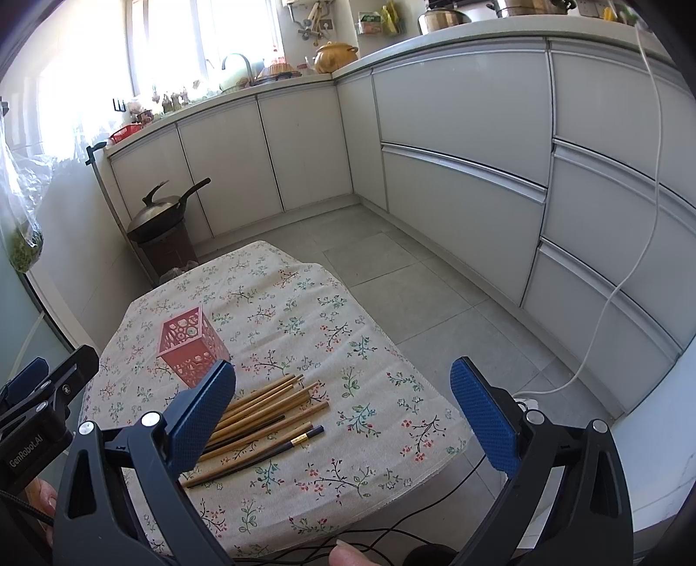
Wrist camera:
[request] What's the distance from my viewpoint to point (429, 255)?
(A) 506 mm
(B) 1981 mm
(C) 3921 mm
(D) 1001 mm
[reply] D
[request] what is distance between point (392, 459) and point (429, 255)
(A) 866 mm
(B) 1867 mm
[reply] A
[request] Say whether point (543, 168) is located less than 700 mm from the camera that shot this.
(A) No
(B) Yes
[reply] B
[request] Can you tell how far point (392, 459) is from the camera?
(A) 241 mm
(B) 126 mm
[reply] A
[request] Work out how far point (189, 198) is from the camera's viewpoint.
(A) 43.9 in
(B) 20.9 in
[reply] A
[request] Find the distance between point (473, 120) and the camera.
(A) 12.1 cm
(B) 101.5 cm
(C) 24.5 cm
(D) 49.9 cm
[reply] D
